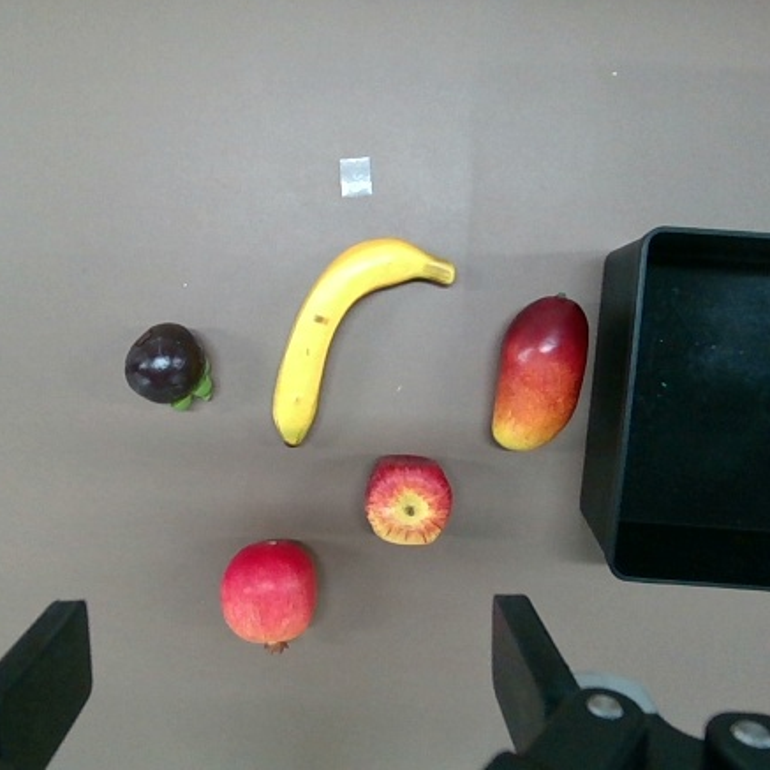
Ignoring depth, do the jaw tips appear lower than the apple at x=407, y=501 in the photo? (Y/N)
Y
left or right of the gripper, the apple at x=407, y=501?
right
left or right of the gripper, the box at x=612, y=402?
right
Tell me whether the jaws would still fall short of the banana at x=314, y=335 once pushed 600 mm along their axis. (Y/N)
N
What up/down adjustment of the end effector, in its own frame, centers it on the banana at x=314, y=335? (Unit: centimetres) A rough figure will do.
5 cm up
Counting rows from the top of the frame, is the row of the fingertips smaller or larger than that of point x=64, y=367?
larger
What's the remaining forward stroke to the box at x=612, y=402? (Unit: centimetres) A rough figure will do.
32 cm
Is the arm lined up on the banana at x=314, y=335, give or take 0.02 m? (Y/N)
N
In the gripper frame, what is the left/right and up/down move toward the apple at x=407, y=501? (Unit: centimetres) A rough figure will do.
6 cm right, then 8 cm down
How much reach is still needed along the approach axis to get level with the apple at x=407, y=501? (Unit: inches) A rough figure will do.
13 in
